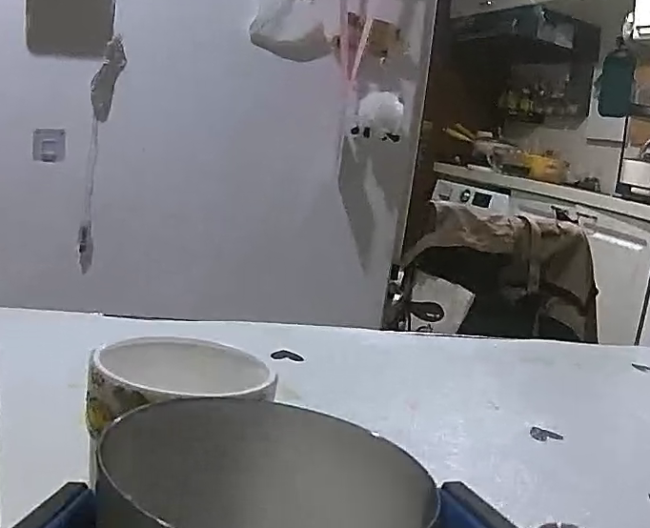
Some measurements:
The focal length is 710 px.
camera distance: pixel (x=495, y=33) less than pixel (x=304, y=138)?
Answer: no
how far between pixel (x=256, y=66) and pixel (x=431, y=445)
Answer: about 3.0ft
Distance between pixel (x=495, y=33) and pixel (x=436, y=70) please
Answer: about 1.6ft
